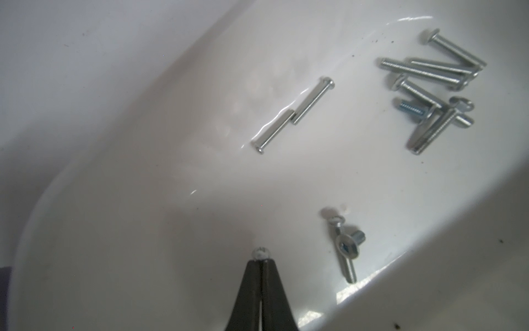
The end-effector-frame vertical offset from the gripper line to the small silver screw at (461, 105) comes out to 6.8cm up.
